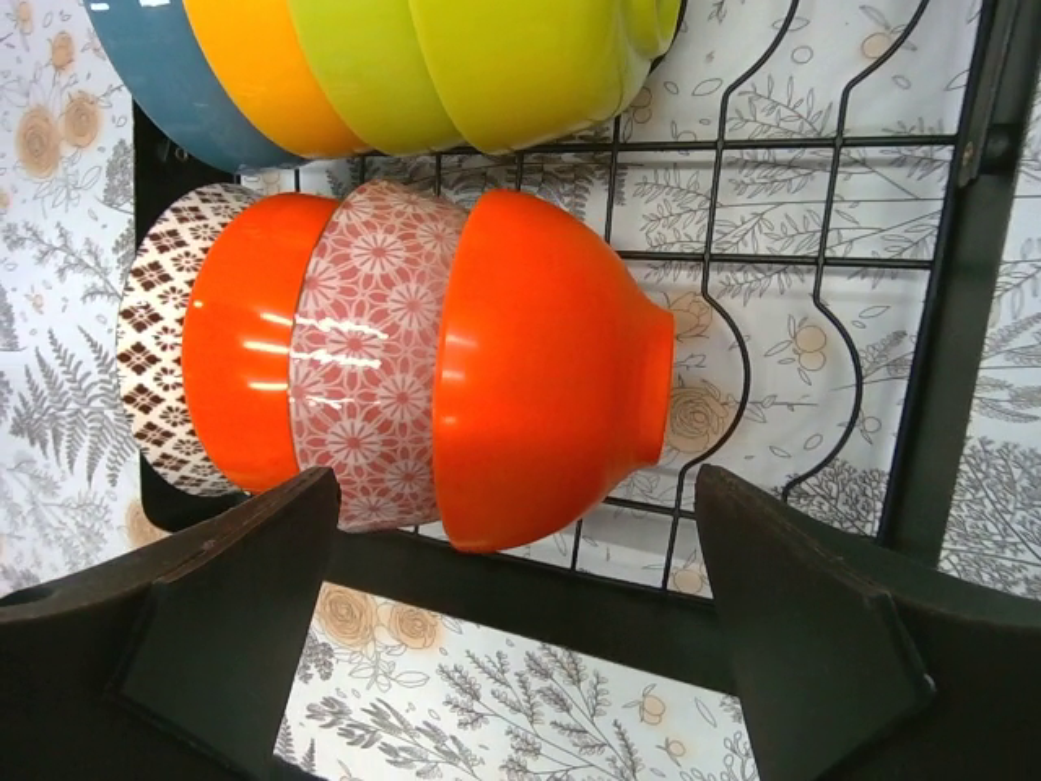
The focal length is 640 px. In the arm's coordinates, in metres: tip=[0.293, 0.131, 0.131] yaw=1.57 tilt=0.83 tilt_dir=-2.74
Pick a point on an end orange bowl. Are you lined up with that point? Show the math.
End orange bowl: at (552, 366)
Going straight down, the gripper lands at: (535, 468)
Gap right in the image ≈ 0.004 m
Gap up in the image ≈ 0.025 m
Image right, in the arm's axes = (cos(yaw), sin(yaw)) = (cos(1.57), sin(1.57)) = (0.001, 1.000)
Image up, in the arm's axes = (-sin(yaw), cos(yaw)) = (-1.000, 0.001)
Move = gap right × image right + gap up × image up = 0.004 × (0.001, 1.000) + 0.025 × (-1.000, 0.001) = (-0.025, 0.004) m
New position = tip + move = (0.293, 0.131) + (-0.025, 0.004) = (0.268, 0.135) m
Length of the move = √((-0.025)² + 0.004²) = 0.025 m
Lined up (within 0.02 m)? 0.025 ≥ 0.02, so no
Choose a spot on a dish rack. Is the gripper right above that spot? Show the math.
Dish rack: at (950, 326)
Going straight down, the gripper lands at: (535, 468)
Gap right in the image ≈ 0.099 m
Gap up in the image ≈ 0.035 m
Image right, in the arm's axes = (cos(yaw), sin(yaw)) = (cos(1.57), sin(1.57)) = (0.001, 1.000)
Image up, in the arm's axes = (-sin(yaw), cos(yaw)) = (-1.000, 0.001)
Move = gap right × image right + gap up × image up = 0.099 × (0.001, 1.000) + 0.035 × (-1.000, 0.001) = (-0.035, 0.099) m
New position = tip + move = (0.293, 0.131) + (-0.035, 0.099) = (0.258, 0.230) m
Length of the move = √((-0.035)² + 0.099²) = 0.105 m
Lined up (within 0.02 m)? 0.105 ≥ 0.02, so no
